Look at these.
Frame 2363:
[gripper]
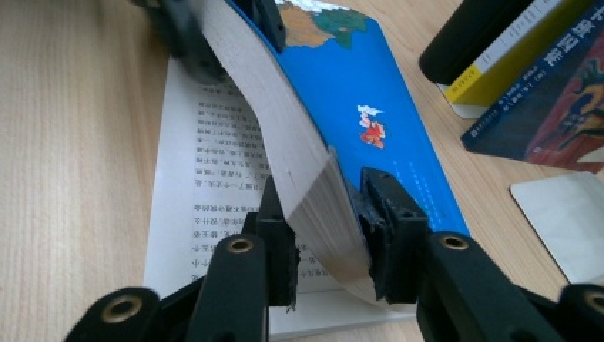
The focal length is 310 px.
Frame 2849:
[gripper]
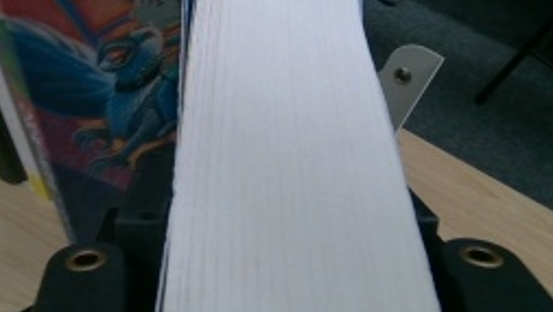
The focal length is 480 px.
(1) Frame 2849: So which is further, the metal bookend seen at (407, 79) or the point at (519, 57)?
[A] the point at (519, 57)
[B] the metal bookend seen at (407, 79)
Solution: [A] the point at (519, 57)
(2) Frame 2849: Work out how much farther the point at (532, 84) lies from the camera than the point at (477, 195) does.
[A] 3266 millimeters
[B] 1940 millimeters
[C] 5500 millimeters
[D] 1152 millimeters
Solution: [D] 1152 millimeters
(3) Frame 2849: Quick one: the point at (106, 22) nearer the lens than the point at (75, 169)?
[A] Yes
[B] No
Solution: [A] Yes
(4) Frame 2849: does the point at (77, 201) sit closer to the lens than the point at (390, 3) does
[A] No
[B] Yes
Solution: [B] Yes
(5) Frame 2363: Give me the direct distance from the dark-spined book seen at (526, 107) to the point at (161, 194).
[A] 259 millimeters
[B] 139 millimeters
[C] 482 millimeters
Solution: [A] 259 millimeters
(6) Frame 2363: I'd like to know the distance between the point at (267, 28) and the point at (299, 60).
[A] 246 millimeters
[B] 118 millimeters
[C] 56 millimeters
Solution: [C] 56 millimeters
